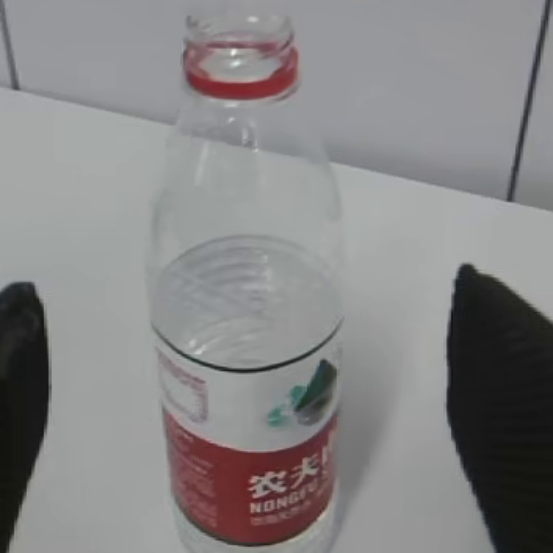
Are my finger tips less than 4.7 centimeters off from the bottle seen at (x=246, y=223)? No
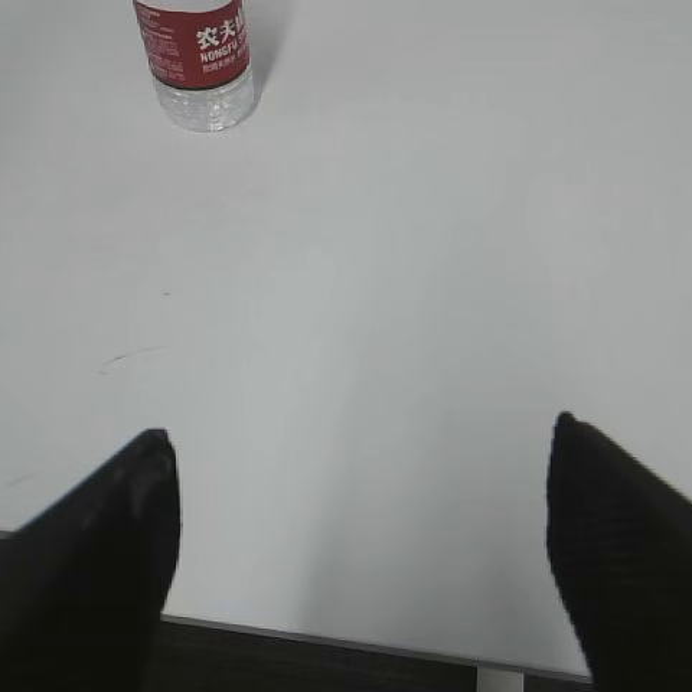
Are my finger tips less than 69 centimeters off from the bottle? Yes
